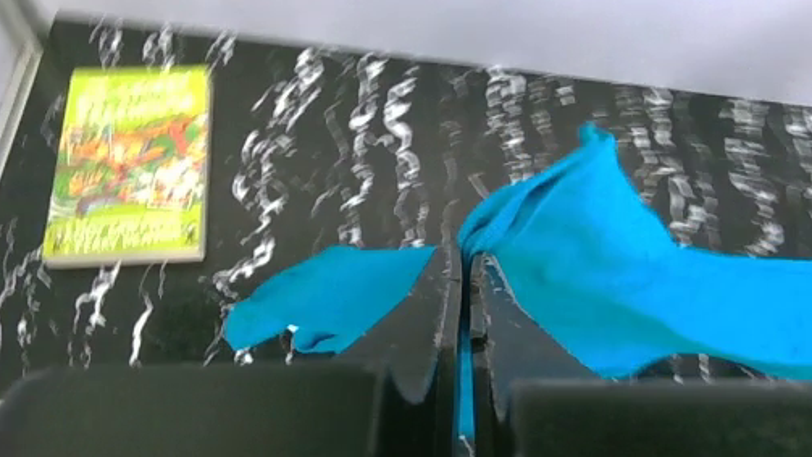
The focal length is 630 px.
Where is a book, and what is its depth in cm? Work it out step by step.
Location: (129, 181)
Edge pixels: (57, 163), (207, 169)
Apparent size = √((207 − 57)² + (169 − 163)²) = 150 px
Physical size ≈ 13.4 cm
Depth = focal length × physical size / apparent size = 630 × 13.4 / 150 = 56.3 cm
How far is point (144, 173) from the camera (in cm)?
59.8
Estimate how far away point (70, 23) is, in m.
0.68
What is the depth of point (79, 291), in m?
0.56
